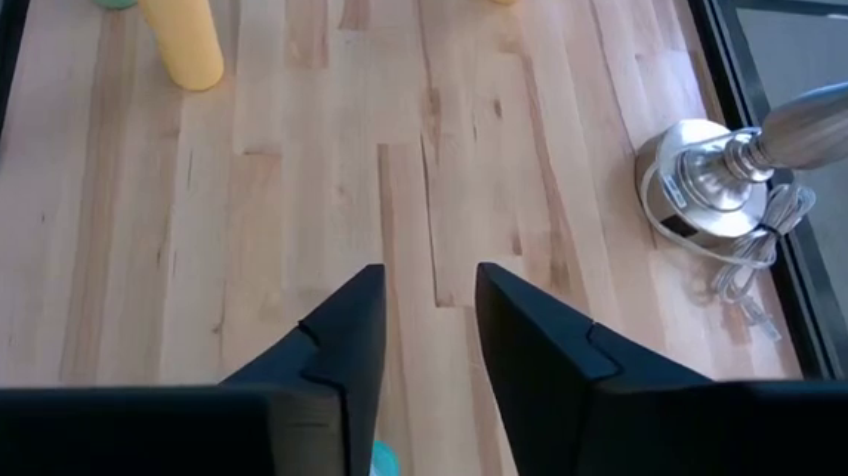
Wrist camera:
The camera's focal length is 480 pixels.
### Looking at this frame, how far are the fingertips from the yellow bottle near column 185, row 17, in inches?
It's 13.2 inches.

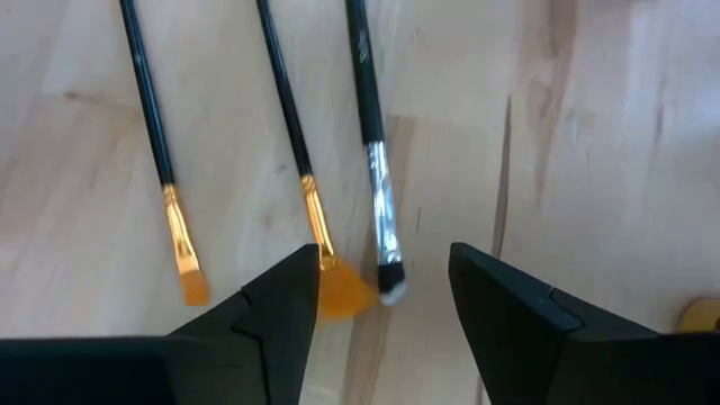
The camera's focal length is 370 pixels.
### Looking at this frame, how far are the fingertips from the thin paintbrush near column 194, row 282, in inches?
It's 2.7 inches.

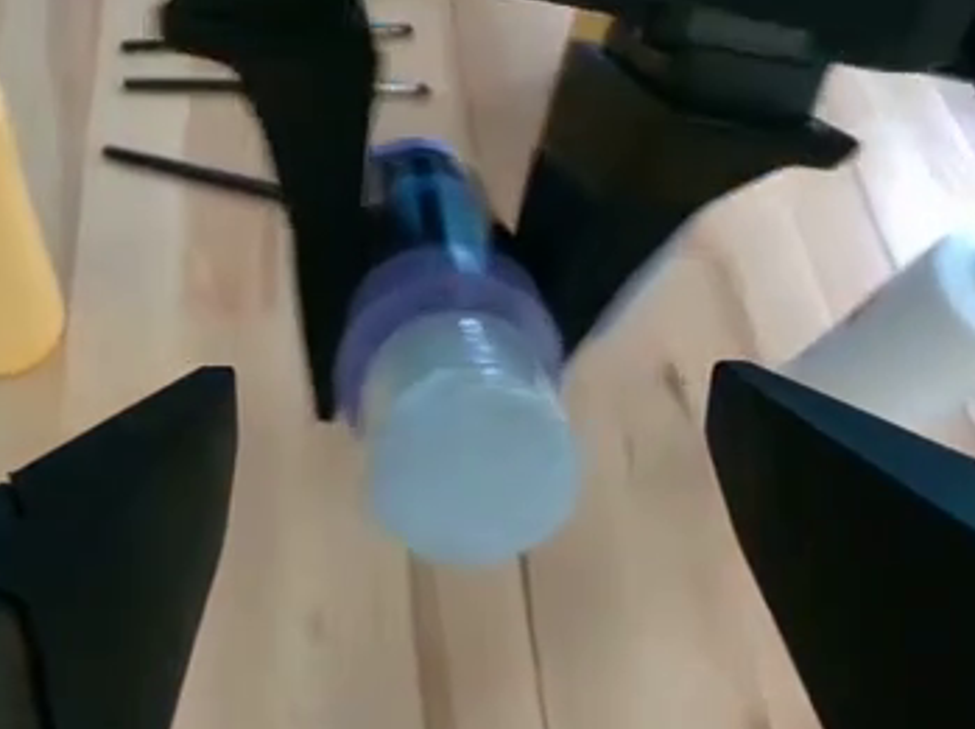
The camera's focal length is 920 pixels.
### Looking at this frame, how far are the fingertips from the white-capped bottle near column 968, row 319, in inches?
It's 9.2 inches.

